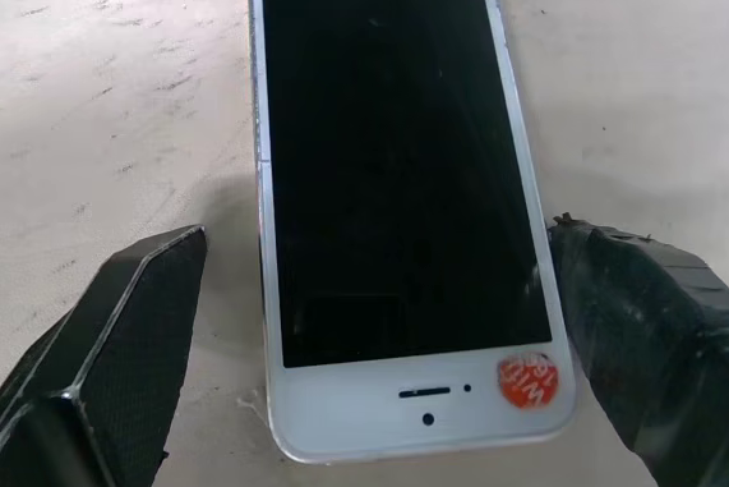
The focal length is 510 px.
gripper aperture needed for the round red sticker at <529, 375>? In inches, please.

0.4 in

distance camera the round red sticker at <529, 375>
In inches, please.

3.5 in

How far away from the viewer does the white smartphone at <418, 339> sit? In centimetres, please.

9.2 cm

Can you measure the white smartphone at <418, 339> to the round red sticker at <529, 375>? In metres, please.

0.021 m

